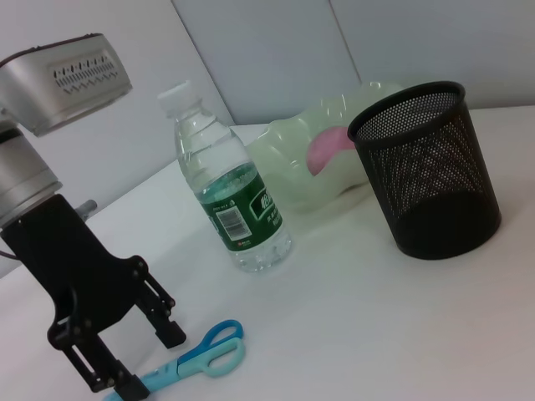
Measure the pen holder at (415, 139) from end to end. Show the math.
Physical size ~ 12.9 cm
Opposite edges: (400, 92), (448, 257)
Size in the image = sqrt((448 - 400)**2 + (257 - 92)**2) = 172 px
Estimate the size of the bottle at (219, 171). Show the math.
Physical size ~ 17.6 cm
Opposite edges: (173, 89), (272, 264)
Size in the image = sqrt((272 - 173)**2 + (264 - 89)**2) = 201 px
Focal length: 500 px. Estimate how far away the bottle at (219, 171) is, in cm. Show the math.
Distance from the camera = focal length * physical size / size in the image = 500 * 17.6 / 201 = 43.8 cm
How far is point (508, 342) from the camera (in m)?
0.282
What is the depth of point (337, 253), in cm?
43.6
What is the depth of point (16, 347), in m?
0.560
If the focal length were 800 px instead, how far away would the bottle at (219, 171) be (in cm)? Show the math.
Distance from the camera = focal length * physical size / size in the image = 800 * 17.6 / 201 = 70.0 cm
